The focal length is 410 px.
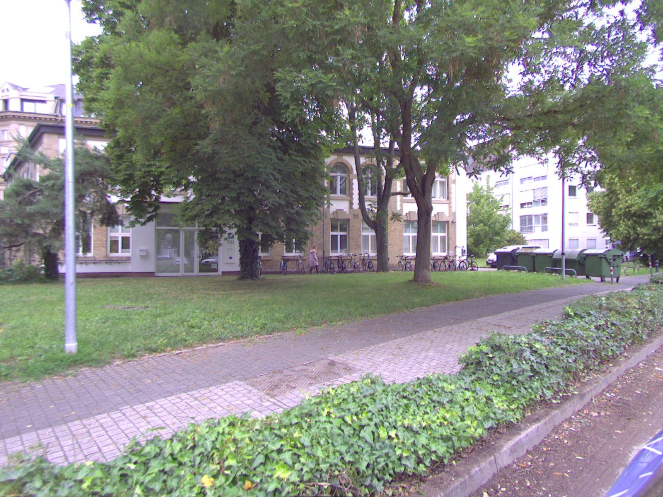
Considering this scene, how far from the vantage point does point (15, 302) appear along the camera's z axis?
34.3ft

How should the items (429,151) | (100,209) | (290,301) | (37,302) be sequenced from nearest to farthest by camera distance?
1. (429,151)
2. (290,301)
3. (37,302)
4. (100,209)

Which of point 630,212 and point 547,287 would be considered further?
point 630,212

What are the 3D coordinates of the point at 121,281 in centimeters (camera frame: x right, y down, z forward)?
(-861, 132, 1674)

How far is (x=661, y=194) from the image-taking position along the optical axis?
1983 cm

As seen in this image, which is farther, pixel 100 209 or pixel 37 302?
pixel 100 209

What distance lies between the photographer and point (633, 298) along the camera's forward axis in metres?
6.45

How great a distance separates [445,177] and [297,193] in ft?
59.7

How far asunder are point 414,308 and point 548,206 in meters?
48.1

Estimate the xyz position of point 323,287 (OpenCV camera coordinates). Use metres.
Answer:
(-0.25, 1.17, 12.84)

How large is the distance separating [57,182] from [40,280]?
3943 mm

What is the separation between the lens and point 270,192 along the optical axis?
10719 millimetres

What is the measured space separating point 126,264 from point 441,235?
1976cm

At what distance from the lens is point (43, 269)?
1705 centimetres

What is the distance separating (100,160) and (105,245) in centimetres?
784

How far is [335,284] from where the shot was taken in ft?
44.0

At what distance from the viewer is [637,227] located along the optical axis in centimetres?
3237

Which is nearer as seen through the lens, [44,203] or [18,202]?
[44,203]

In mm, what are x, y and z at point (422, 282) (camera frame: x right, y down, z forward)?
(2856, 1019, 13032)

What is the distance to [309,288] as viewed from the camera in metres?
12.7

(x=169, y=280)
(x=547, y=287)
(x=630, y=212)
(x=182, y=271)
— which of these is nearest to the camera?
(x=547, y=287)

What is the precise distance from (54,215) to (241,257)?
7.02 metres

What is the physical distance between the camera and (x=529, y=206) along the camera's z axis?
52.7 meters
